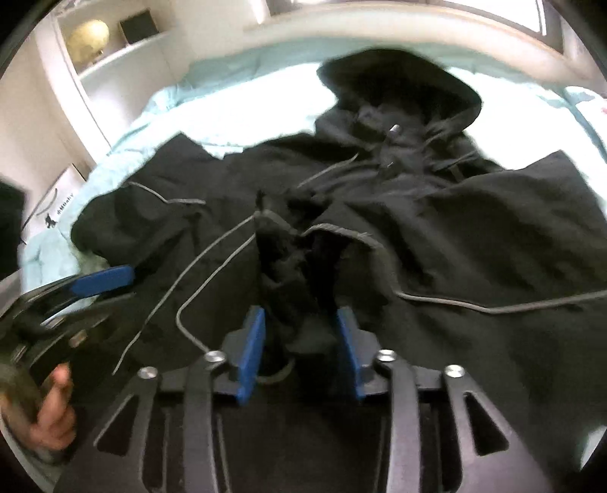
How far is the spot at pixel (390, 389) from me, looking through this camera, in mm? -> 61 millimeters.
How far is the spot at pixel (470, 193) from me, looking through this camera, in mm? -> 152 millimeters.
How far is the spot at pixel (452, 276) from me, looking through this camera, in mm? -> 151 millimeters.
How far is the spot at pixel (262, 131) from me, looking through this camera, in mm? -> 358 millimeters.
